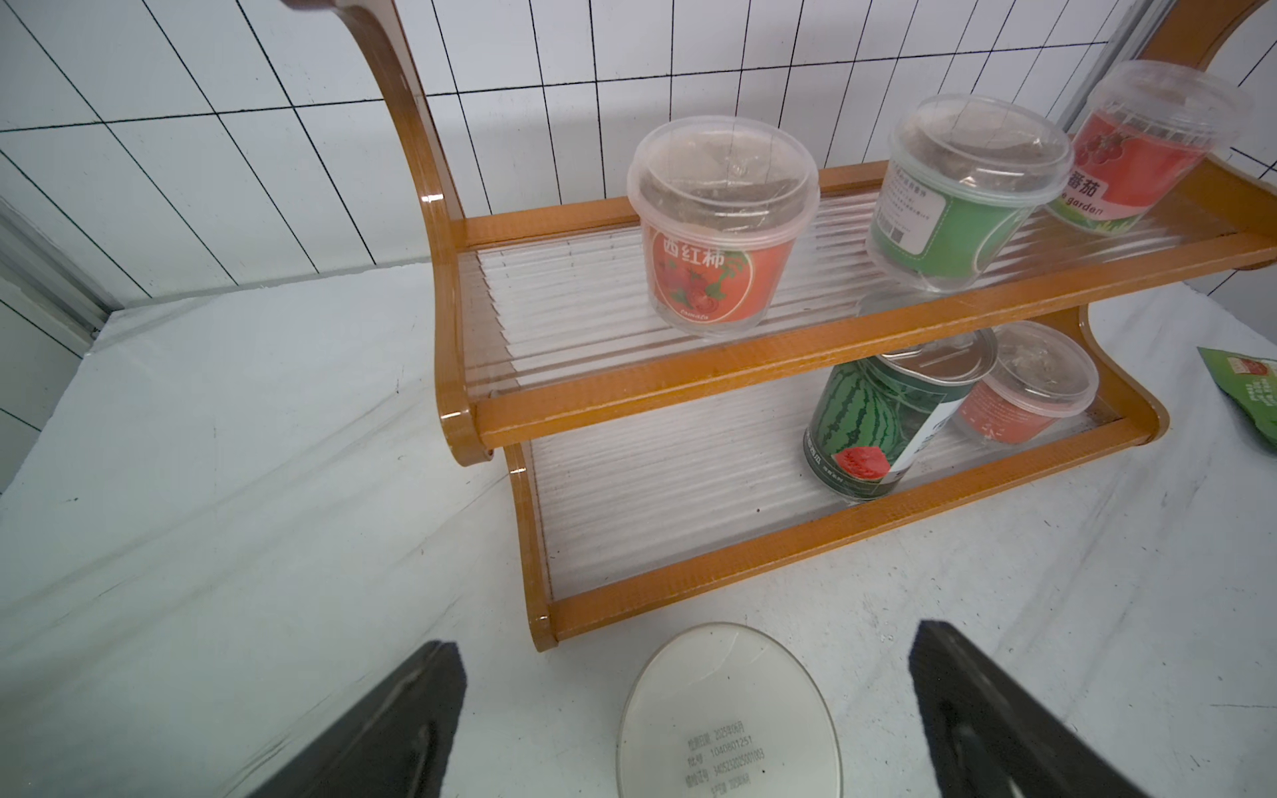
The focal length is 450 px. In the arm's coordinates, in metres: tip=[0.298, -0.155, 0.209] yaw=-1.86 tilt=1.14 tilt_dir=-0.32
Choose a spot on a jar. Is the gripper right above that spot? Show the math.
Jar: at (725, 713)
Spot straight below the gripper: (643, 708)
Offset right in the picture ≈ 0.032 m
Offset up in the picture ≈ -0.002 m
Picture right, in the arm's axes = (cos(yaw), sin(yaw)) = (cos(-1.86), sin(-1.86)) = (-0.285, -0.958)
Picture up, in the arm's axes = (-sin(yaw), cos(yaw)) = (0.958, -0.285)
Move = offset right · picture right + offset up · picture up = 0.032 · (-0.285, -0.958) + (-0.002) · (0.958, -0.285) = (-0.011, -0.030) m
Goal = tip + move = (0.298, -0.155) + (-0.011, -0.030) = (0.287, -0.185) m
Length of the move = √((-0.011)² + (-0.030)²) = 0.032 m
Lined up (within 0.02 m)? 0.032 ≥ 0.02, so no
